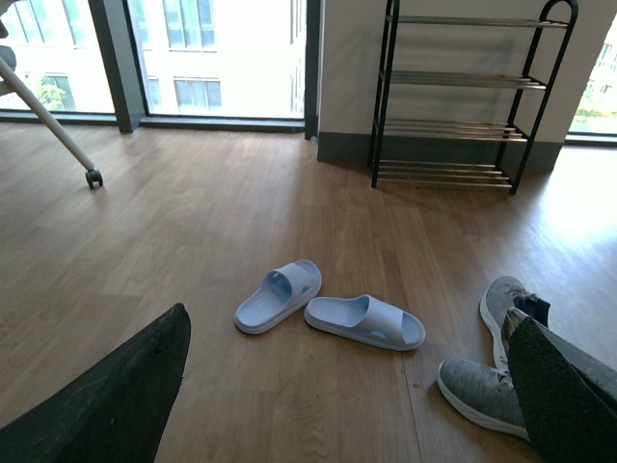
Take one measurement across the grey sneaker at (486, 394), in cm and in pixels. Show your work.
True size ≈ 9.0 cm
Endpoints: (478, 423), (494, 368)
Apparent size = sqrt((494 - 478)^2 + (423 - 368)^2) = 57 px
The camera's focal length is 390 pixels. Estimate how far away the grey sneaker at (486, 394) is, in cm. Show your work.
Distance = focal length * true size / apparent size = 390 * 9.0 / 57 = 61.6 cm
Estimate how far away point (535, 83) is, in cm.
121.9
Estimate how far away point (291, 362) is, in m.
0.682
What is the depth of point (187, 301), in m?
0.807
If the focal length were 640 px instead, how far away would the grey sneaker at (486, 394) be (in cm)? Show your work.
Distance = focal length * true size / apparent size = 640 * 9.0 / 57 = 101.1 cm
